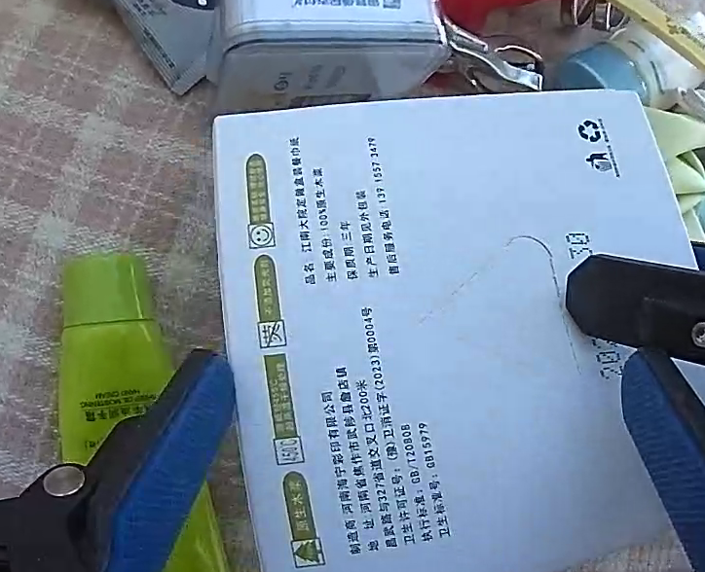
Pixel (126, 7) is further than pixel (554, 113) by how much? Report lengths in m.
=> 0.044 m.
Pixel (266, 103) is further than pixel (442, 434) by how much? Report lengths in m.
=> 0.063 m.
From where this photo was taken, how far away is pixel (446, 8)? Report lengths in m.
=> That's 0.216 m.
